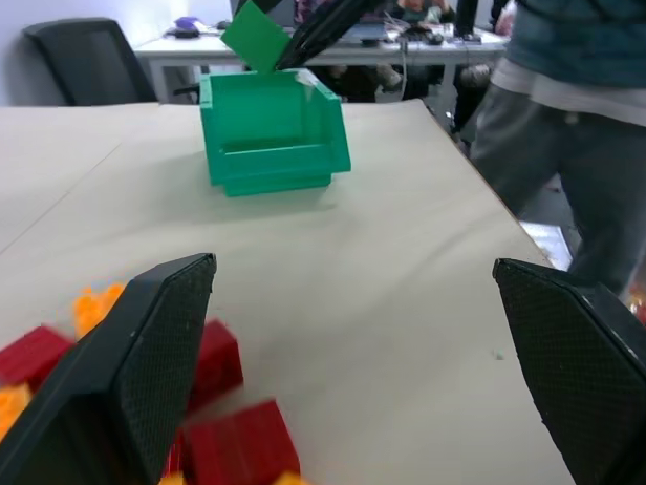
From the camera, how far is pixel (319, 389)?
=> 7.8 in
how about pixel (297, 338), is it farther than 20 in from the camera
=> no
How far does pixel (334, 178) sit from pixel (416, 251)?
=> 5.4 in
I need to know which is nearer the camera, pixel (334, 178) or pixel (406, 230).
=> pixel (406, 230)
